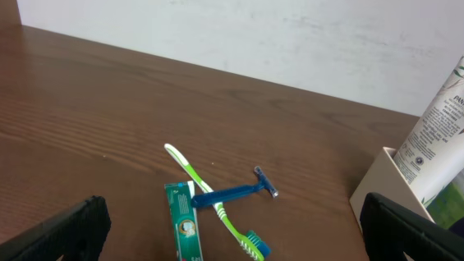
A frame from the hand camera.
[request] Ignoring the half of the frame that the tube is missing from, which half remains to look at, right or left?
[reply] right
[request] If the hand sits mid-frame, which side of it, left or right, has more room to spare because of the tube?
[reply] left
